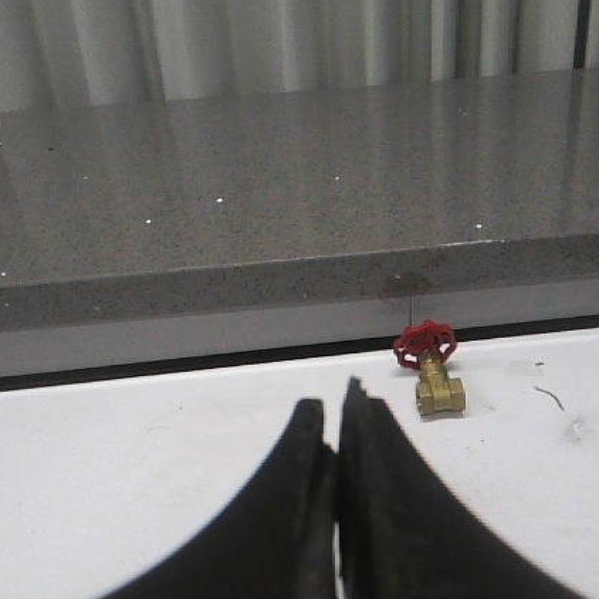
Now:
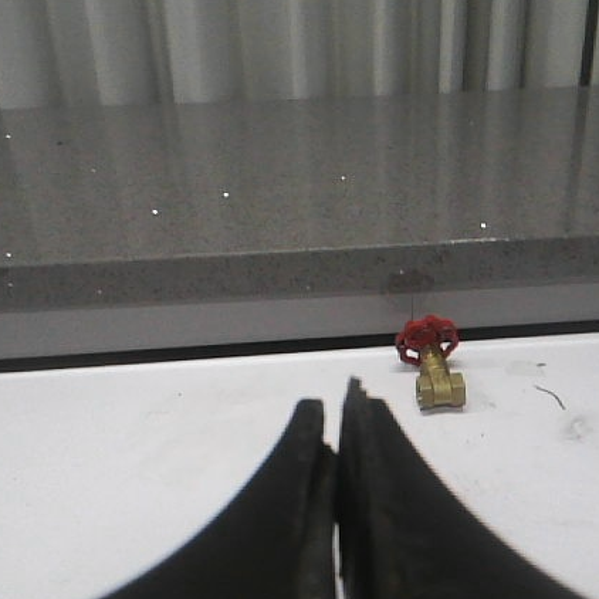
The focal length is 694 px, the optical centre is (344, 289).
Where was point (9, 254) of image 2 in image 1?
[4, 273]
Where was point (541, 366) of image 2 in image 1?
[539, 366]
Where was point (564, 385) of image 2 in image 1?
[563, 385]
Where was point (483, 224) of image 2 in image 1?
[478, 225]
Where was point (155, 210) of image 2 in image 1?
[149, 220]
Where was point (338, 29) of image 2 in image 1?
[327, 19]
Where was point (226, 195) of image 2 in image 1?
[220, 200]
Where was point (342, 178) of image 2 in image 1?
[337, 178]
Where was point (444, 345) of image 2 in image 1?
[443, 347]
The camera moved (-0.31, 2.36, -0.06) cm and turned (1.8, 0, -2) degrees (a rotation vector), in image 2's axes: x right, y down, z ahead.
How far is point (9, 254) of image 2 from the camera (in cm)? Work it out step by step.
Match in image 1: (4, 273)
Lens distortion: small
Corrected for the turn = (4, 273) rotated by (-1.8, 0, 2) degrees = (5, 283)
Disparity in y = 283 - 254 = 29 px
Pixels from centre = 283 - 289 = -6 px
Depth = (focal length * move down - pixels from centre * move ahead) / disparity = (694 * 2.36 - (-6) * (-0.06)) / 29 = (1637.84 - 0.36) / 29 = 1637.48 / 29 = 56.5 cm
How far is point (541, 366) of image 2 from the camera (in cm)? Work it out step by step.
Match in image 1: (539, 366)
Lens distortion: small
Corrected for the turn = (539, 366) rotated by (-1.8, 0, 2) degrees = (537, 395)
Disparity in y = 395 - 366 = 29 px
Pixels from centre = 395 - 289 = 106 px
Depth = (focal length * move down - pixels from centre * move ahead) / disparity = (694 * 2.36 - 106 * (-0.06)) / 29 = (1637.84 - (-6.36)) / 29 = 1644.2 / 29 = 56.7 cm
